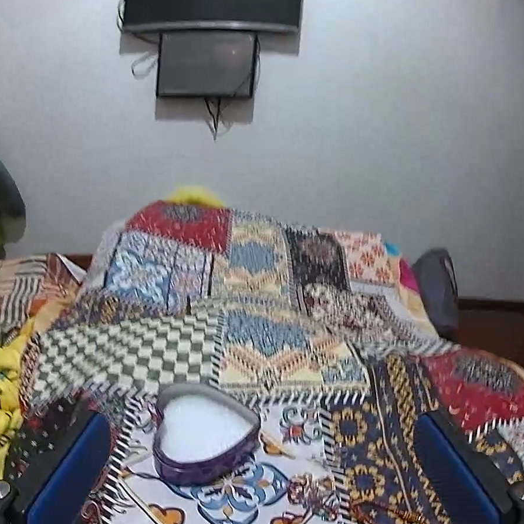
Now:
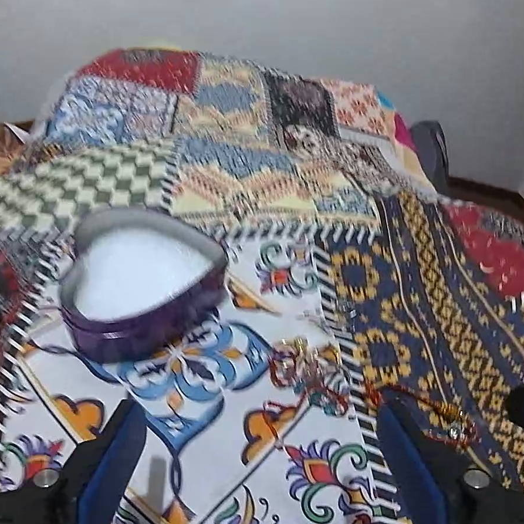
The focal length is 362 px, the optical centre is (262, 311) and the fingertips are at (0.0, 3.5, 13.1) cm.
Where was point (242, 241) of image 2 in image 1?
[270, 405]
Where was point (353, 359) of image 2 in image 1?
[343, 486]
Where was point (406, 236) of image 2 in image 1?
[390, 393]
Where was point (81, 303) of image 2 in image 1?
[164, 447]
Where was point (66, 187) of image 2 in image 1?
[139, 354]
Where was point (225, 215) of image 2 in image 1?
[258, 386]
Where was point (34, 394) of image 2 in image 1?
[133, 502]
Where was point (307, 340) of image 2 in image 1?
[312, 474]
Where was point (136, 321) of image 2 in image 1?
[204, 464]
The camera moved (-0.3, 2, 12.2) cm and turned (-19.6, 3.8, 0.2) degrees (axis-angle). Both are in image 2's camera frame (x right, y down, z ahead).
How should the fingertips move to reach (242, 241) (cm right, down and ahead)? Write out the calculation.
Same point in image 1: (270, 405)
Lens distortion: too large to triangulate
Estimated depth ~ 26.2 cm
Right of the camera = (x - centre x) * depth / focal length = (242 - 262) * 26.2 / 362 = -1.4 cm
Down from the camera = (y - centre y) * depth / focal length = (241 - 311) * 26.2 / 362 = -5.1 cm
From the fingertips = (right, down, depth) - fingertips = (-1.4, -5.1, 26.2) - (0.0, 3.5, 13.1) = (-1.4, -8.6, 13.1) cm
Between the fingers? no
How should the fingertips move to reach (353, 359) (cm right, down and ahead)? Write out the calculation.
Same point in image 1: (343, 486)
Lens distortion: too large to triangulate
Estimated depth ~ 21.2 cm
Right of the camera ~ 5.5 cm
Down from the camera ~ 2.9 cm
From the fingertips = (right, down, depth) - fingertips = (5.5, 2.9, 21.2) - (0.0, 3.5, 13.1) = (5.5, -0.6, 8.1) cm
Between the fingers? no
